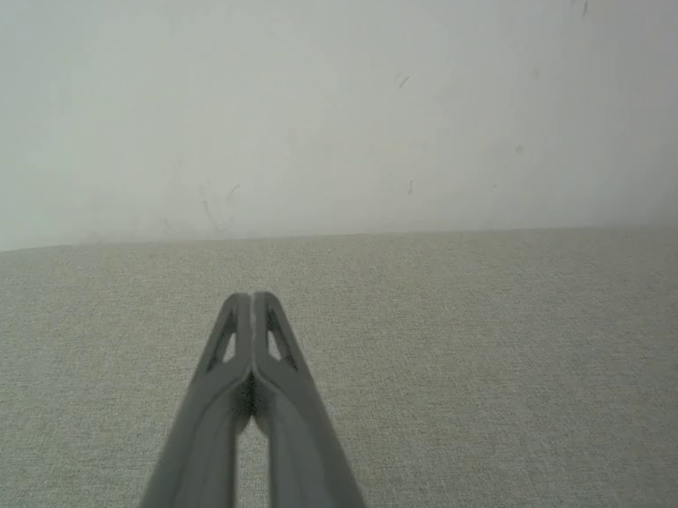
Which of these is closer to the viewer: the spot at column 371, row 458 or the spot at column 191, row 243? The spot at column 371, row 458.
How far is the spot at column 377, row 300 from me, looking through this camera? 34.6 cm.
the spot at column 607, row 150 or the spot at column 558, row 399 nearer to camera The spot at column 558, row 399.
